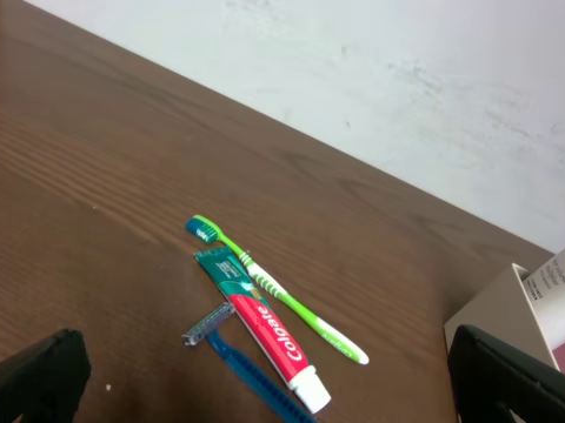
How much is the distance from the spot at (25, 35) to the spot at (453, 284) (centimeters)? approximately 62 cm
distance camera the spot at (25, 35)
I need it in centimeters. approximately 49 cm
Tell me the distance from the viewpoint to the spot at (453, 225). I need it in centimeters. approximately 57 cm
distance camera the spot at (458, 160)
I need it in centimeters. approximately 58 cm
